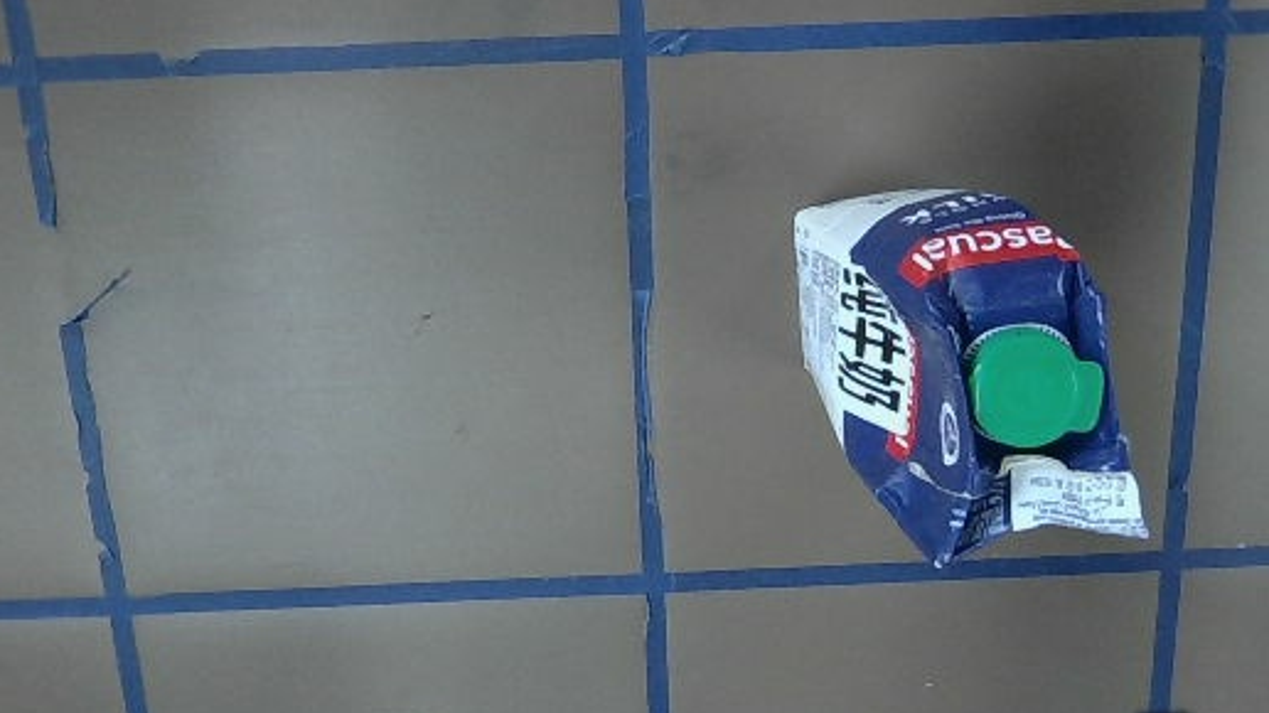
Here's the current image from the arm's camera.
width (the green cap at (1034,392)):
3.5cm.
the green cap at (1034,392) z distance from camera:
30.2cm.
